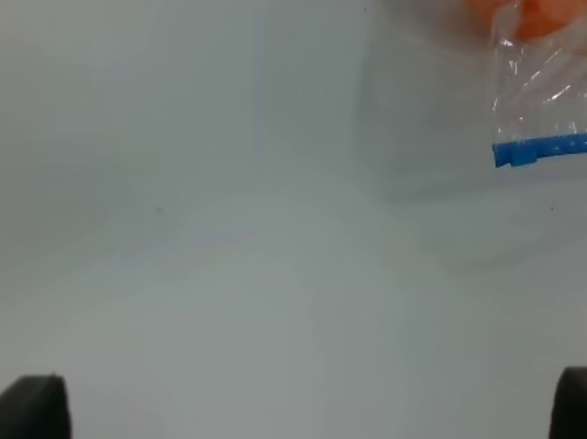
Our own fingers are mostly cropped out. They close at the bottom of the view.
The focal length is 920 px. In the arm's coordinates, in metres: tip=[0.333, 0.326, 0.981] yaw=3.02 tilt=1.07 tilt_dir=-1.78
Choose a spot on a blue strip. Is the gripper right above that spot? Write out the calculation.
Blue strip: at (516, 153)
Where the gripper would land: below the image
Error right in the image ≈ 0.143 m
Error up in the image ≈ 0.250 m
Image right, in the arm's axes = (cos(yaw), sin(yaw)) = (cos(3.02), sin(3.02)) = (-0.993, 0.121)
Image up, in the arm's axes = (-sin(yaw), cos(yaw)) = (-0.121, -0.993)
Move = error right × image right + error up × image up = 0.143 × (-0.993, 0.121) + 0.250 × (-0.121, -0.993) = (-0.172, -0.231) m
New position = tip + move = (0.333, 0.326) + (-0.172, -0.231) = (0.161, 0.095) m
Distance to move = √((-0.172)² + (-0.231)²) = 0.288 m
Lined up (within 0.02 m)? 0.288 ≥ 0.02, so no
